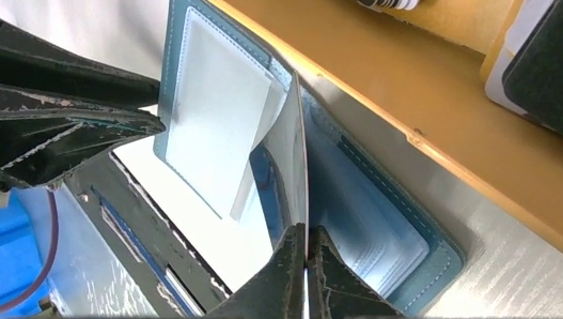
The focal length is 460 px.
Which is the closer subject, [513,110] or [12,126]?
[513,110]

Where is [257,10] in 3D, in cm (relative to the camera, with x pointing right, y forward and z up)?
(-0.6, 11.7, 3.7)

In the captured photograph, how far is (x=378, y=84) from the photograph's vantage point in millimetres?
97

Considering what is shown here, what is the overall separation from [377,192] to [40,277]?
407 mm

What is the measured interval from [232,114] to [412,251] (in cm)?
9.8

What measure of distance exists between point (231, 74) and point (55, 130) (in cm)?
9.7

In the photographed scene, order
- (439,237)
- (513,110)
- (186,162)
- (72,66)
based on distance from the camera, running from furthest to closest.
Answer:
(186,162) > (72,66) > (439,237) > (513,110)

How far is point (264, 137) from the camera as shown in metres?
0.185

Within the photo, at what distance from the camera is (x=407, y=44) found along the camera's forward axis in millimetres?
115

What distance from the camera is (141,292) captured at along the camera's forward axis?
1.324ft

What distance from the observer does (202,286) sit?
301 millimetres

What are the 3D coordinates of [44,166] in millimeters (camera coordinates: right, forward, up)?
(-123, 249, -4)

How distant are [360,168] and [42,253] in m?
0.760

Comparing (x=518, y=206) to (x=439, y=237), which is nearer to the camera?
(x=518, y=206)

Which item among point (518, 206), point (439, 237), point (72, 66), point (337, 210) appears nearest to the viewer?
point (518, 206)

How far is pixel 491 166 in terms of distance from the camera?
80 millimetres

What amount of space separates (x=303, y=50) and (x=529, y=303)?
0.094m

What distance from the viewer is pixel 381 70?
10.2cm

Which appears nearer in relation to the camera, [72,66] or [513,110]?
[513,110]

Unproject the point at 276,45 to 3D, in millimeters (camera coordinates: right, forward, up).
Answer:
(-1, 107, 26)

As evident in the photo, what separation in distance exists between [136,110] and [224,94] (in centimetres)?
5.2

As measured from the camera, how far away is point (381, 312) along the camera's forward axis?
0.078 meters

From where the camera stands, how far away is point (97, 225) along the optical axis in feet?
1.441
